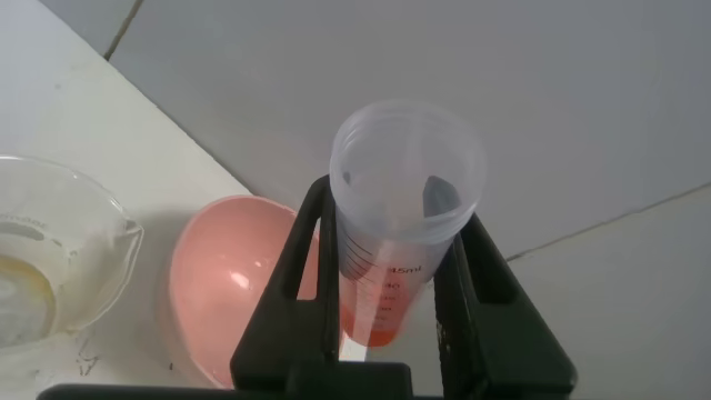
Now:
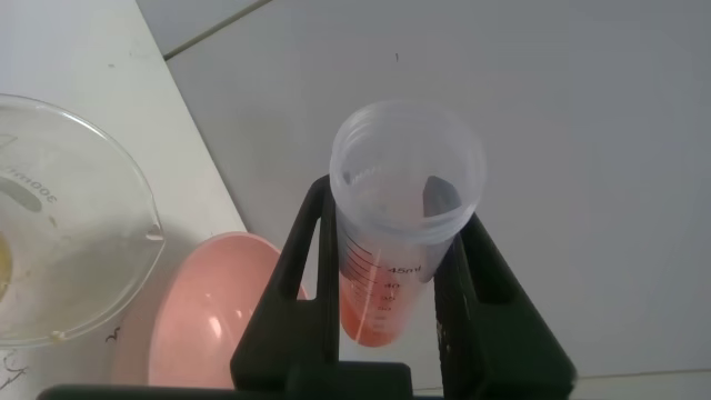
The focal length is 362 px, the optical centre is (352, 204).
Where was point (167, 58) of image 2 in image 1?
[107, 57]
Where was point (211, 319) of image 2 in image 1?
[232, 275]
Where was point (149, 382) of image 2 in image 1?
[180, 341]
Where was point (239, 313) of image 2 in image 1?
[258, 264]
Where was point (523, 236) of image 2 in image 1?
[497, 115]
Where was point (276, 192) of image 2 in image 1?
[257, 149]
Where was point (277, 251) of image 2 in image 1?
[268, 204]
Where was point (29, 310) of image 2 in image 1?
[79, 313]
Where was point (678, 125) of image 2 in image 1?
out of view
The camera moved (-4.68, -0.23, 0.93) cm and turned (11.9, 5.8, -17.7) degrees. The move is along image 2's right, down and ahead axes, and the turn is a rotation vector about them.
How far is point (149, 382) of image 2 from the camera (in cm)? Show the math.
In image 1: (180, 341)
Lens distortion: small
With the camera's turn undone = (180, 341) rotated by (-11.9, -5.8, 17.7) degrees = (61, 369)
Shift in x = 61 − 149 = -88 px
Pixels from centre = 61 − 352 = -291 px
Depth = (focal length × move right − pixels from centre × move ahead) ÷ shift = (362 × (-4.68) − (-291) × 0.93) ÷ (-88) = (-1694.16 − (-270.63)) ÷ (-88) = -1423.53 ÷ (-88) = 16.2 cm
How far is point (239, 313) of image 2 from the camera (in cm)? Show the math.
In image 1: (258, 264)
Lens distortion: small
With the camera's turn undone = (258, 264) rotated by (-11.9, -5.8, 17.7) degrees = (185, 307)
Shift in x = 185 − 239 = -54 px
Pixels from centre = 185 − 352 = -167 px
Depth = (focal length × move right − pixels from centre × move ahead) ÷ shift = (362 × (-4.68) − (-167) × 0.93) ÷ (-54) = (-1694.16 − (-155.31)) ÷ (-54) = -1538.85 ÷ (-54) = 28.5 cm
